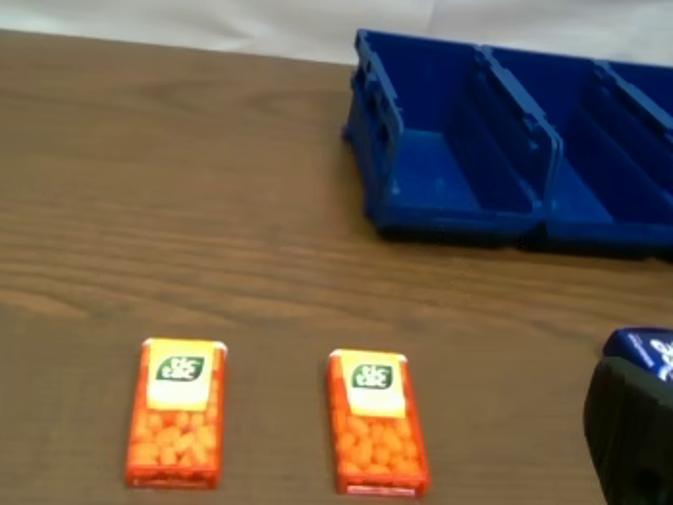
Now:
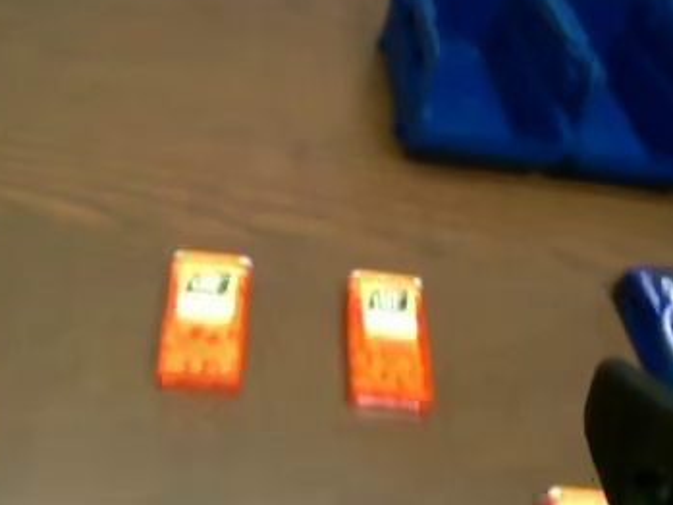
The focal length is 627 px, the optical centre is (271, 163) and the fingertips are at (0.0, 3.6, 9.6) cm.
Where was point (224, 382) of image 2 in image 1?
[201, 473]
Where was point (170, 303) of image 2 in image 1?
[140, 393]
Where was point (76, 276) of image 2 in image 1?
[40, 372]
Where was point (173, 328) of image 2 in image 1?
[143, 419]
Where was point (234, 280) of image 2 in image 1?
[207, 364]
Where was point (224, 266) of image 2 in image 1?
[197, 351]
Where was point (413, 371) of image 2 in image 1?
[405, 451]
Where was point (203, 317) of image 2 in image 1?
[175, 404]
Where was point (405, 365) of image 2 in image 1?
[396, 445]
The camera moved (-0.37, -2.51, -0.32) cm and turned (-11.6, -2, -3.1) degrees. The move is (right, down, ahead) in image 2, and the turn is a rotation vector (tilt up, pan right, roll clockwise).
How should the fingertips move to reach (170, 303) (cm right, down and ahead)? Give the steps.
Same point in image 1: (140, 393)
Lens distortion: small
Without the rotation = (140, 393) rotated by (11.6, 2, 3.1) degrees = (160, 250)
Disparity in y = 250 - 303 = -53 px
Pixels from centre = 250 - 163 = 87 px
Depth = (focal length * move down - pixels from centre * move ahead) / disparity = (627 * (-2.51) - 87 * (-0.32)) / (-53) = (-1573.77 - (-27.84)) / (-53) = -1545.93 / (-53) = 29.2 cm
Right of the camera = (x - centre x) * depth / focal length = (170 - 271) * 29.2 / 627 = -4.7 cm
Down from the camera = (y - centre y) * depth / focal length = (303 - 163) * 29.2 / 627 = 6.5 cm
Offset = (right, down, depth) - fingertips = (-4.7, 6.5, 29.2) - (0.0, 3.6, 9.6) = (-4.7, 2.9, 19.6) cm
Between the fingers? no
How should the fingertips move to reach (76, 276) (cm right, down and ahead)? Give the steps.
Same point in image 1: (40, 372)
Lens distortion: small
Without the rotation = (40, 372) rotated by (11.6, 2, 3.1) degrees = (67, 225)
Disparity in y = 225 - 276 = -51 px
Pixels from centre = 225 - 163 = 62 px
Depth = (focal length * move down - pixels from centre * move ahead) / disparity = (627 * (-2.51) - 62 * (-0.32)) / (-51) = (-1573.77 - (-19.84)) / (-51) = -1553.93 / (-51) = 30.5 cm
Right of the camera = (x - centre x) * depth / focal length = (76 - 271) * 30.5 / 627 = -9.5 cm
Down from the camera = (y - centre y) * depth / focal length = (276 - 163) * 30.5 / 627 = 5.5 cm
Offset = (right, down, depth) - fingertips = (-9.5, 5.5, 30.5) - (0.0, 3.6, 9.6) = (-9.5, 1.9, 20.9) cm
Between the fingers? no
